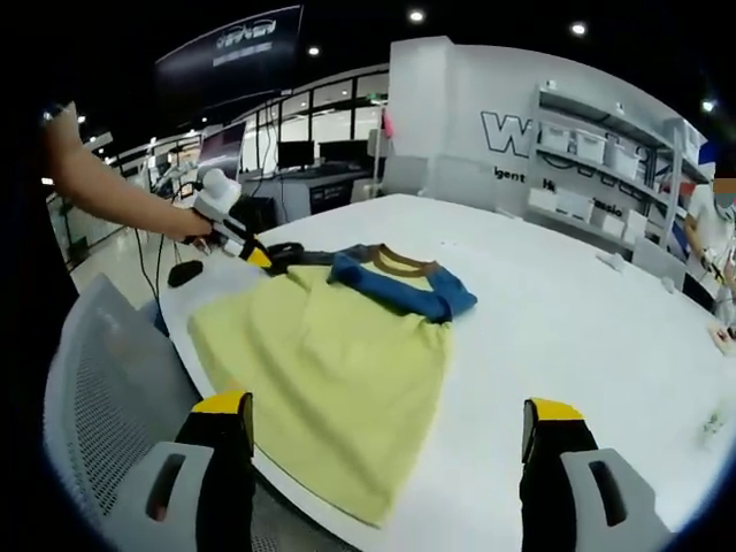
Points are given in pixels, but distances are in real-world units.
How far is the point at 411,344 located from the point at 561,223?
254.4cm

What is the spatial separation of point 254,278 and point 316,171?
238.2cm

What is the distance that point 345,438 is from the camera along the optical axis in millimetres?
181

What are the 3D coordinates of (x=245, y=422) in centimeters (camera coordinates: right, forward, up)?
(-5.3, 7.4, -5.3)

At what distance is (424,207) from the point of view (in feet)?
3.175

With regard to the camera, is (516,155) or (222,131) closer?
(222,131)

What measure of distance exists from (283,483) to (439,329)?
255 mm

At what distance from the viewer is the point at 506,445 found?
175 mm

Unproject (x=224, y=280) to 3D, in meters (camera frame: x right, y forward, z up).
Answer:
(-0.321, 0.424, 0.015)

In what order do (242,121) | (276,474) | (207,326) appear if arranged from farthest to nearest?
(242,121)
(207,326)
(276,474)

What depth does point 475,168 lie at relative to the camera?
1.419 meters

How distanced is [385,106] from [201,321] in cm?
291.3

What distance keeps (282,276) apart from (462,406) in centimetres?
36.9

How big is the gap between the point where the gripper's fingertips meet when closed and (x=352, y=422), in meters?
0.106

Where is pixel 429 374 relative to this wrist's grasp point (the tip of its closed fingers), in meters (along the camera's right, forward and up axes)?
(0.042, 0.127, -0.041)

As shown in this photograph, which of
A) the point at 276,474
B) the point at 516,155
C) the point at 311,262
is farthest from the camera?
the point at 516,155

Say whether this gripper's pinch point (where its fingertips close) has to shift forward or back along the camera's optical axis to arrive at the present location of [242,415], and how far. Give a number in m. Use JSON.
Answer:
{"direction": "back", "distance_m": 0.055}

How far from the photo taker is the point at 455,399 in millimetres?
228

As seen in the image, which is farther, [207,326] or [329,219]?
[329,219]

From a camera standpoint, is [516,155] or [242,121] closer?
[242,121]

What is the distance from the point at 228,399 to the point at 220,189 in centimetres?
35.0

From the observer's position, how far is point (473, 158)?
2.281 metres

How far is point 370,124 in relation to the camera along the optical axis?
10.288 ft

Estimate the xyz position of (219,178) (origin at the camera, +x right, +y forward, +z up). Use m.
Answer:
(-0.251, 0.287, 0.168)

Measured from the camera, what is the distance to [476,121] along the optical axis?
2062 mm

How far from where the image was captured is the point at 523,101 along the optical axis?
1.667m

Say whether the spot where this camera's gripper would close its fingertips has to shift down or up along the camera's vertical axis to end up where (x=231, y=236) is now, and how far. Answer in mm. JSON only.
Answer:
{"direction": "up", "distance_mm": 141}
